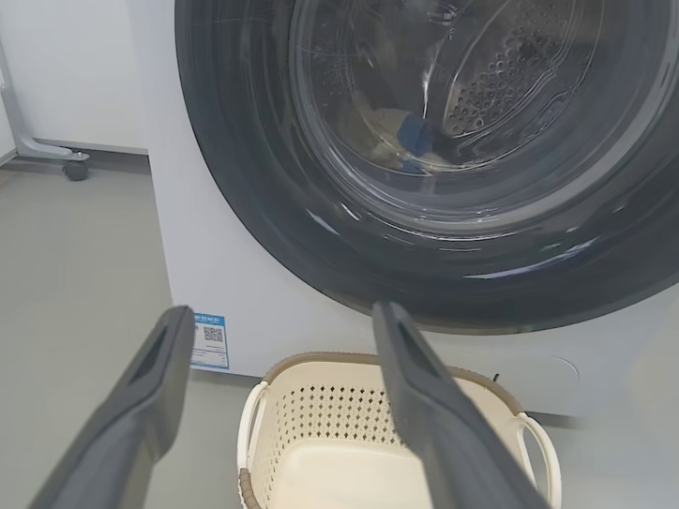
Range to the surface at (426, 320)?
~47.7 cm
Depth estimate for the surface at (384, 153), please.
~48.7 cm
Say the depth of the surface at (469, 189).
~48.7 cm
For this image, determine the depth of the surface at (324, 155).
~46.7 cm
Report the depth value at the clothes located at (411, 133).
~48.8 cm
